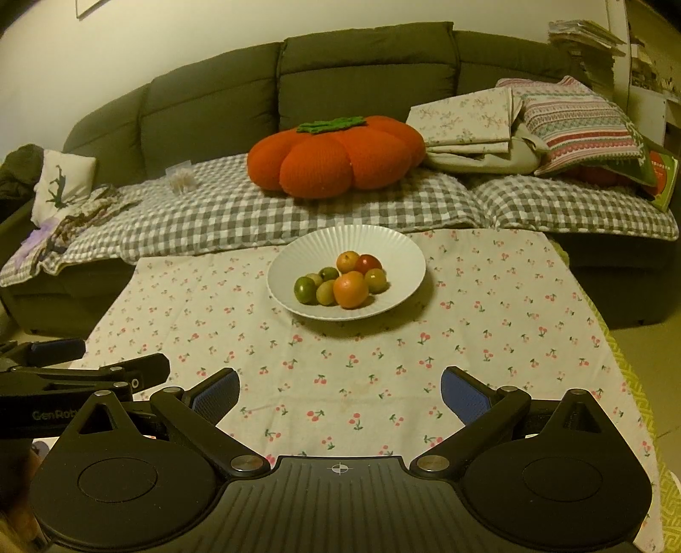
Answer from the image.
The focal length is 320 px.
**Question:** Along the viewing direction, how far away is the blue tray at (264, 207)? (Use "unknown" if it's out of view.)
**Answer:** unknown

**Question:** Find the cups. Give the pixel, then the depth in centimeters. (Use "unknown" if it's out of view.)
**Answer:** unknown

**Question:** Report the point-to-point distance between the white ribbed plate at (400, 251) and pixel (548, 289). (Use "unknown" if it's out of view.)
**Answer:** 22.2 centimetres

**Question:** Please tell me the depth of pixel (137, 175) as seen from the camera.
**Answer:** 100.3 centimetres

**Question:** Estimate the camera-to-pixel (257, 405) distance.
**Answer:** 30.7 centimetres

